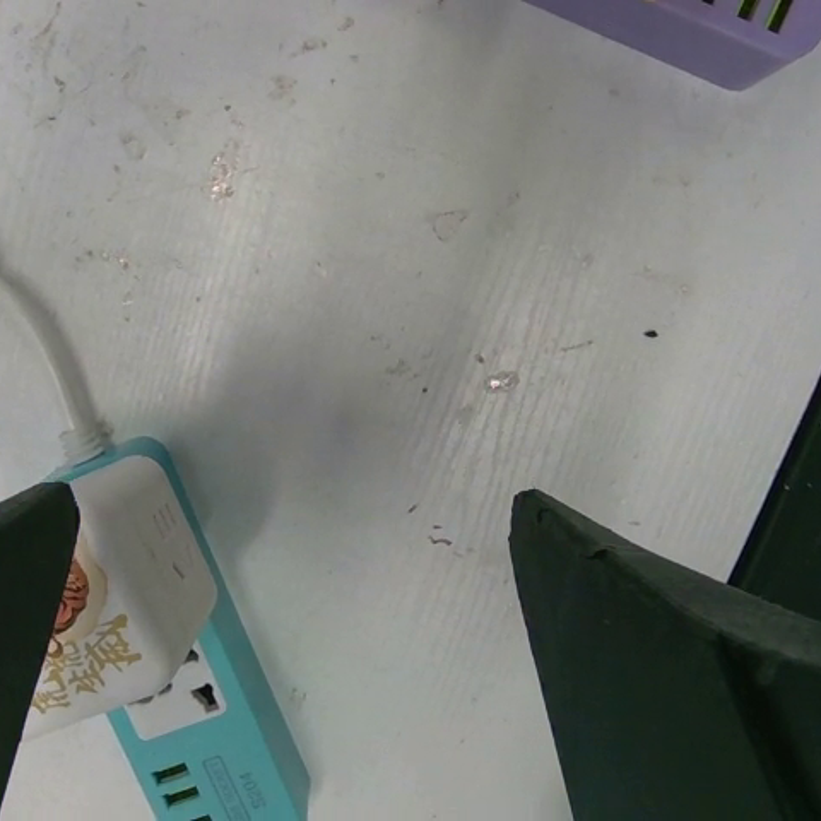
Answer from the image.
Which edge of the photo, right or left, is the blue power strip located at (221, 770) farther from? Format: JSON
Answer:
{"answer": "right"}
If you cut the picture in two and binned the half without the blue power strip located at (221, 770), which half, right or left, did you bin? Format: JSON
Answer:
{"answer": "right"}
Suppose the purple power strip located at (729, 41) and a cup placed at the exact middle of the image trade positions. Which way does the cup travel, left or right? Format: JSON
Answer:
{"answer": "right"}
